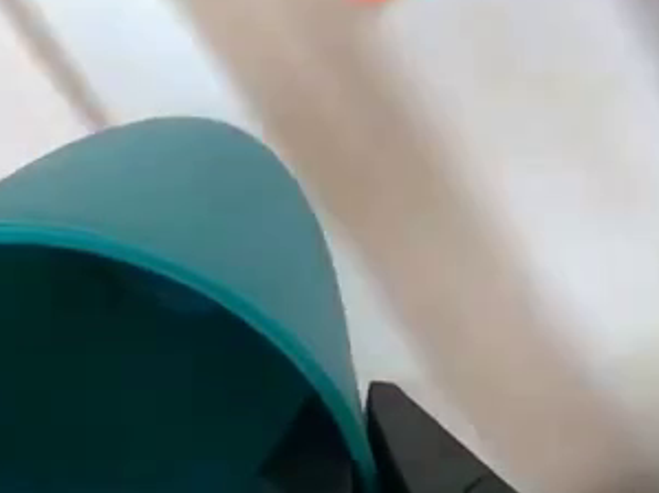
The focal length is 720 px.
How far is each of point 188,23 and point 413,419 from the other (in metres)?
0.148

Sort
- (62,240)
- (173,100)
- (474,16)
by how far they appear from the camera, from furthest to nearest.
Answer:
(173,100) > (474,16) > (62,240)

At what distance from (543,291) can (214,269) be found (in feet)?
0.492

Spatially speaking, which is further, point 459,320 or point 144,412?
point 459,320

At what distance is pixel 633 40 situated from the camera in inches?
7.22

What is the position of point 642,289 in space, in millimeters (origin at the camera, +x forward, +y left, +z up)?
(201, -84, -12)

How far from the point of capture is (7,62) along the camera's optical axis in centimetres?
21.6

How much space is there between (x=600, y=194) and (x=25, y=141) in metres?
0.171

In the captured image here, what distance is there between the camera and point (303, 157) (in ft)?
0.680

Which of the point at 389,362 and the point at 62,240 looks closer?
the point at 62,240

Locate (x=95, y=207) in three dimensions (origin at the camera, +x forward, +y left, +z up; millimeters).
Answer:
(79, 26, 4)

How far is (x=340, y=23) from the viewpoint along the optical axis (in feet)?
0.639

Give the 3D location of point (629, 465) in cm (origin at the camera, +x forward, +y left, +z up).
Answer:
(21.6, -8.9, -6.6)

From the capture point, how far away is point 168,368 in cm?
15.0

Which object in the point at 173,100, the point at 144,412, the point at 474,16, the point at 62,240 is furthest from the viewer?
the point at 173,100

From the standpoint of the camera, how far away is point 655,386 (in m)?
0.208

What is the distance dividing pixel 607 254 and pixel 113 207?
155 millimetres

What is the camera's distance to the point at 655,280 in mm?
199

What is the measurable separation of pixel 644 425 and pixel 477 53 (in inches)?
4.59

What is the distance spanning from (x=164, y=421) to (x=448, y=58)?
118mm

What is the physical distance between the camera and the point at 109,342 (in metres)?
0.147

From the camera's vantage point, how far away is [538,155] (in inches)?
7.69

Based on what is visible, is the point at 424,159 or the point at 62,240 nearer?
the point at 62,240
